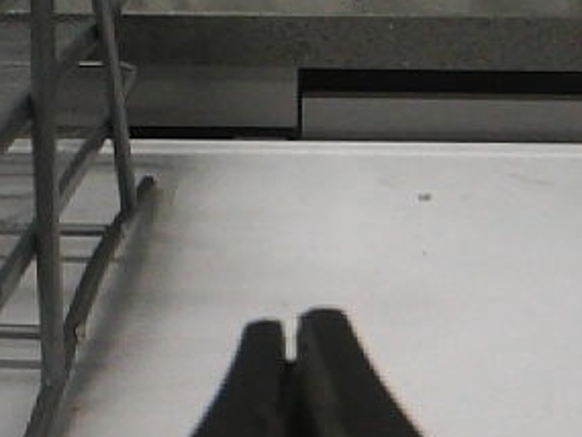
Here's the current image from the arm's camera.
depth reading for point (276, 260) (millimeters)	564
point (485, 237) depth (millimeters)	586
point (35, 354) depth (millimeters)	484
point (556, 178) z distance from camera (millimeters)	655
